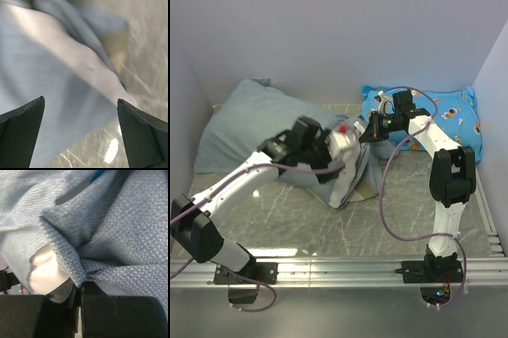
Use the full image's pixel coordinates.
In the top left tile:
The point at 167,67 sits 32.6 cm from the camera.
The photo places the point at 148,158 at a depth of 7.5 cm.
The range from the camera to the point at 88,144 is 35.2 cm.
